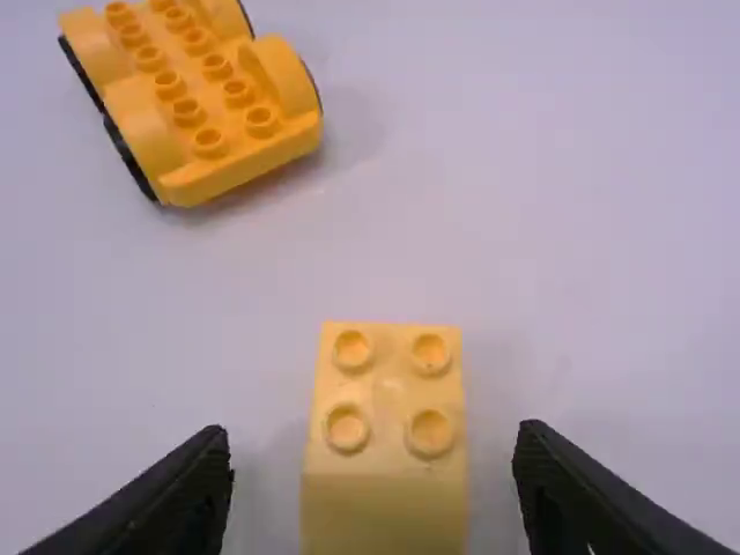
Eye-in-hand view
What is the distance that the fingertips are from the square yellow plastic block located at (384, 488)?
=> Something like 1.2 cm.
